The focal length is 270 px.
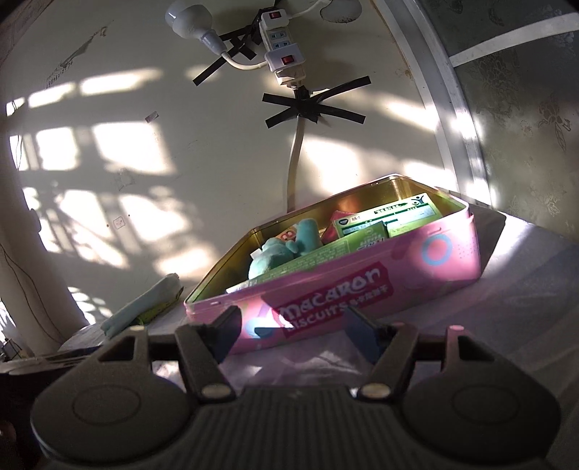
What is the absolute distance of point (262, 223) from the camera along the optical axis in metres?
0.564

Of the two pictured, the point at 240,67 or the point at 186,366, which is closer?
the point at 186,366

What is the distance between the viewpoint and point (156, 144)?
19.50 inches

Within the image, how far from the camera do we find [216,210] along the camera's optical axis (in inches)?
21.69

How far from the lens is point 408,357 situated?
0.070 meters

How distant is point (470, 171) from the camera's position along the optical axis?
485mm

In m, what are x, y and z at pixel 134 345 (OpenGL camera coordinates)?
(-0.053, -0.031, -0.073)

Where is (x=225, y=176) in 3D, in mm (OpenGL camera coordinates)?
(-147, 150, -528)

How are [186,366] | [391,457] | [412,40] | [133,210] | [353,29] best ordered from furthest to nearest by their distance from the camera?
[133,210] → [353,29] → [412,40] → [186,366] → [391,457]

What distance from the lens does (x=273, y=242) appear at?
367mm

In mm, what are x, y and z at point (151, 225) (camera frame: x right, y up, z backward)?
(-334, 56, -556)

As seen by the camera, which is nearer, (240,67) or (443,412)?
(443,412)

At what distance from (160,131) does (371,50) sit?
48.5 cm

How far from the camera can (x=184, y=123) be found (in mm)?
485

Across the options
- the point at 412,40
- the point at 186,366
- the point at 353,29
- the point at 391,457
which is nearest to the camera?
the point at 391,457

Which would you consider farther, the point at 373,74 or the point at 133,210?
the point at 133,210

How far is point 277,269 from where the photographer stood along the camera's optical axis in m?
0.277

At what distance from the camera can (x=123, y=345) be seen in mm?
71

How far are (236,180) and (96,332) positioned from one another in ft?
1.849

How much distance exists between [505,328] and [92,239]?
31.85 inches

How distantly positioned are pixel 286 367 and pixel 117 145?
59.3cm

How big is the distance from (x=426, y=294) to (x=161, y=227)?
0.549 m

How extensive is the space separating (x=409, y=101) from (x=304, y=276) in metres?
0.488
